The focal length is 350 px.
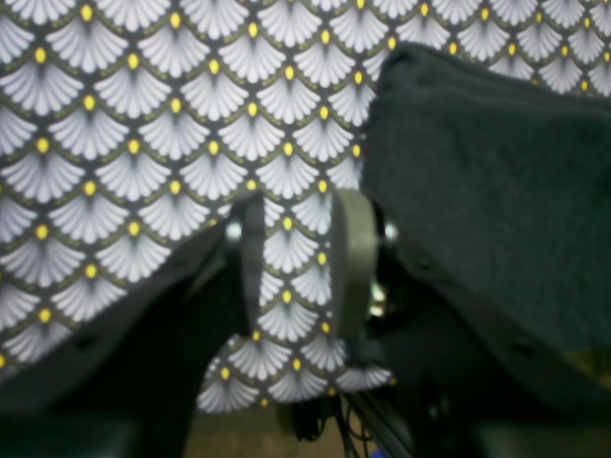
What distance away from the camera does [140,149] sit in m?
0.172

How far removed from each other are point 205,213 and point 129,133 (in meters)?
0.052

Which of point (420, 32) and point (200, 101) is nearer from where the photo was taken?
point (200, 101)

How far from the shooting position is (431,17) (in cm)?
20.2

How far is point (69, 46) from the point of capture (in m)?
0.163

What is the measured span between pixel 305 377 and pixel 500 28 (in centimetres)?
23.4

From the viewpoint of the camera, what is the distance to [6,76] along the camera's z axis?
0.158 metres

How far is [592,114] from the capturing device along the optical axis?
0.210m

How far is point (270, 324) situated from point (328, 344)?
0.118 ft

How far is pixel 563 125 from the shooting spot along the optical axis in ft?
0.678

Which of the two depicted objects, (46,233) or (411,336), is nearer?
(411,336)

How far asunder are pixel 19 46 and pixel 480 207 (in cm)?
24.6

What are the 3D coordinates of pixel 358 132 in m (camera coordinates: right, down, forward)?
(0.030, -0.054, 0.198)

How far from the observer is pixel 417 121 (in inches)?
7.63

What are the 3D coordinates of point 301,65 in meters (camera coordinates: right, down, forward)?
(-0.002, -0.087, 0.188)

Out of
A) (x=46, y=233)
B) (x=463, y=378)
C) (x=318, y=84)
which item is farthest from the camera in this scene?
(x=318, y=84)

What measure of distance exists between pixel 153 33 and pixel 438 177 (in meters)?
0.164

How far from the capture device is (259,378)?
19.3cm

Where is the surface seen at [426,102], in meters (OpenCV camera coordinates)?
(0.066, -0.069, 0.194)

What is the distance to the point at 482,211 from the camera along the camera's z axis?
0.674 ft

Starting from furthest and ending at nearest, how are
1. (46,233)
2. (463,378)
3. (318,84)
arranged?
(318,84), (46,233), (463,378)

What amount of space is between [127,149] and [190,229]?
4.9cm

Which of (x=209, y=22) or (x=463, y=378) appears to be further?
(x=209, y=22)
